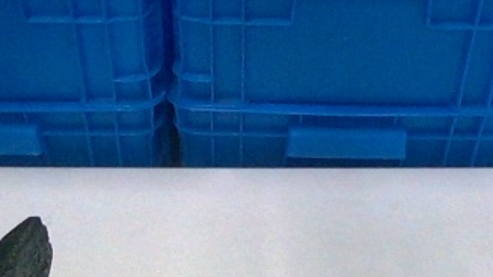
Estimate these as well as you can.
What is the lateral distance, with direction, from the gripper tips to the blue crate located at (335, 12)? No need to be exact. Answer: Right by 6 cm
From the camera, how far is the blue crate located at (335, 12)? No need to be exact. Answer: 48 cm
